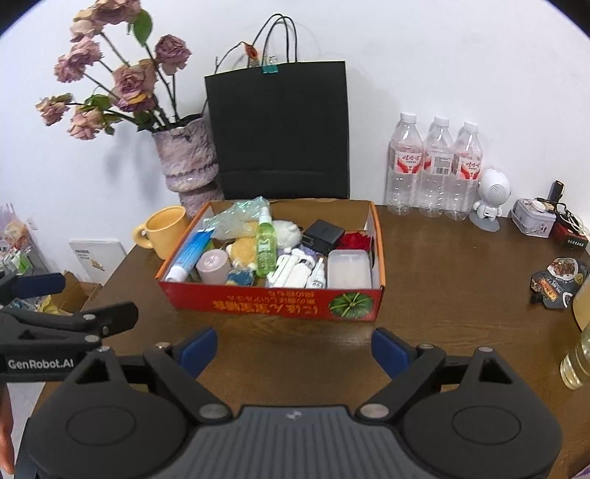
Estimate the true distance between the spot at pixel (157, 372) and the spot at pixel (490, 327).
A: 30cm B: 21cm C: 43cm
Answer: C
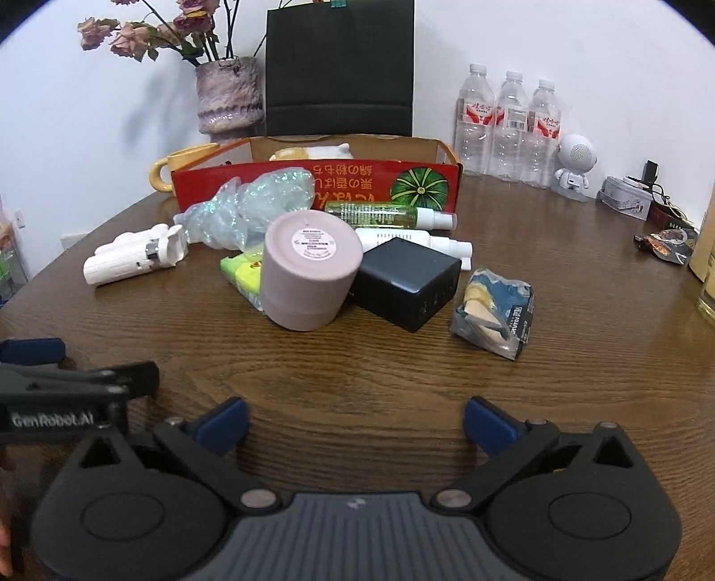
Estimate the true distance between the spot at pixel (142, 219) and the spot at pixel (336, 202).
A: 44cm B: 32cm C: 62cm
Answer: B
